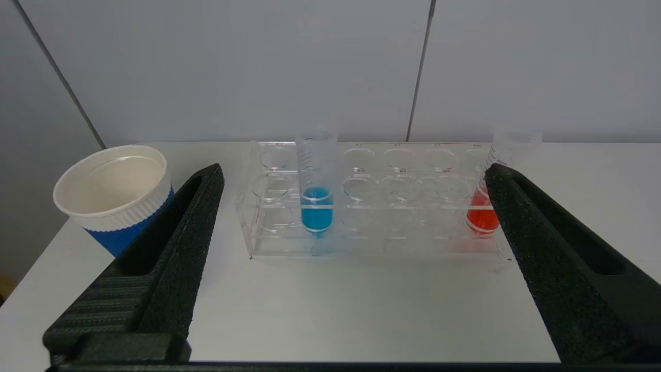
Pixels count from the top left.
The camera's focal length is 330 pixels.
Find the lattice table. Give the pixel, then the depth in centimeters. not in frame
Any blue tube in view? yes
Where in the image can you see a rack? (392, 242)
